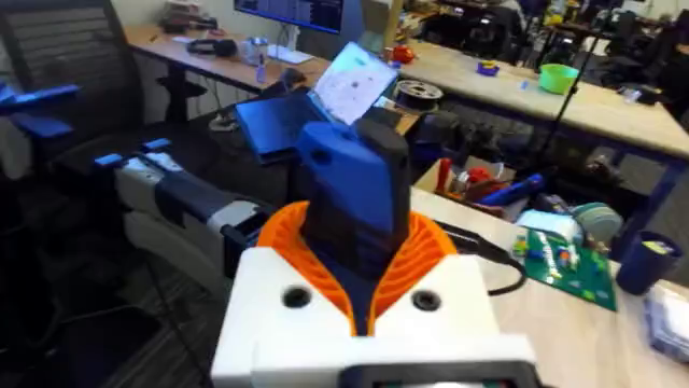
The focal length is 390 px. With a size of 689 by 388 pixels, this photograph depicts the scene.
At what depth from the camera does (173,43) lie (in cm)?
198.0

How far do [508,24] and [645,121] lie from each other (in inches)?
93.31

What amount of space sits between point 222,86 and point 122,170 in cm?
276.3

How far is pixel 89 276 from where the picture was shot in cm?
171.7

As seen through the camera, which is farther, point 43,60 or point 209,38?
point 209,38

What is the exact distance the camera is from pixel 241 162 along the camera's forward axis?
2654 millimetres

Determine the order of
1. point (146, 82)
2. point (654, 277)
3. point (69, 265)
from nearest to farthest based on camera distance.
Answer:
point (654, 277) → point (69, 265) → point (146, 82)

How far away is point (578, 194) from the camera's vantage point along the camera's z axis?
2114mm

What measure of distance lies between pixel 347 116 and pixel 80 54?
4.183 ft

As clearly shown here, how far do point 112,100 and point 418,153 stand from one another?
1.816m

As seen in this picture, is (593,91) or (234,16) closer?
(593,91)

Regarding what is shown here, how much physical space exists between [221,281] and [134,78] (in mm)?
1766

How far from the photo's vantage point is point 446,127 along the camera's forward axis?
2.918m

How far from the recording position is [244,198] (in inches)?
17.58

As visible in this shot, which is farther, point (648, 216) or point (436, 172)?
point (648, 216)

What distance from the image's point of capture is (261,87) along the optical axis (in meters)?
1.638

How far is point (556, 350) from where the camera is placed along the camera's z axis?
0.603 meters

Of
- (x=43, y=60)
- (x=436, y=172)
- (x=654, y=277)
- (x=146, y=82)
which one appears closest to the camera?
(x=654, y=277)

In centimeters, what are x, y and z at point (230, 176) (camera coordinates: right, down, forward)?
(-75.3, -7.7, 250.6)

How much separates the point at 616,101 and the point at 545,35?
10.461ft

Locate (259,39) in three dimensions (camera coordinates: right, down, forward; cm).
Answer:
(-42.4, -70.8, 187.0)

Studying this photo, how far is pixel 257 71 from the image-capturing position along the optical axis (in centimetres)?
173.4

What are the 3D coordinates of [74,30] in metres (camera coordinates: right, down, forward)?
(-1.125, -0.646, 1.610)
